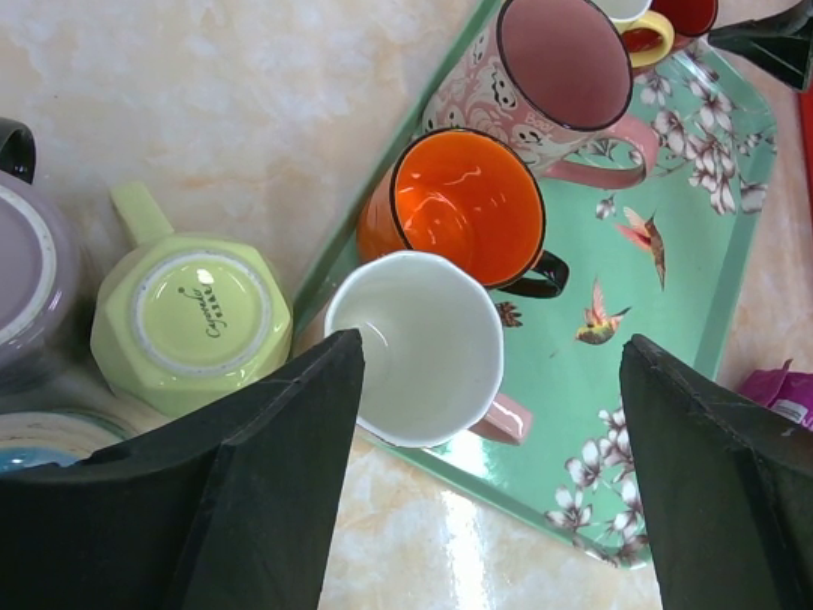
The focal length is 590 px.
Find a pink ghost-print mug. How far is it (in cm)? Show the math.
Position in the image: (541, 81)
Opposite edges: (528, 166), (593, 3)
Size in pixels = √((593 - 528)² + (166 - 3)²) = 175 px
Real size ≈ 9.8 cm
Depth = focal length × real size / size in pixels = 590 × 9.8 / 175 = 33.0 cm
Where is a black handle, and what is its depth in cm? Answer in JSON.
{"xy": [552, 266], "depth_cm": 33.5}
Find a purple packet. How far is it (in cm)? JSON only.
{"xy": [809, 400], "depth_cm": 43.0}
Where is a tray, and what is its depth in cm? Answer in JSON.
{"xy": [568, 483], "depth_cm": 40.0}
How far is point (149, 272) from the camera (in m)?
0.211
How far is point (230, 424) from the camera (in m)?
0.088
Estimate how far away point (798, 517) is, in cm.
6.1
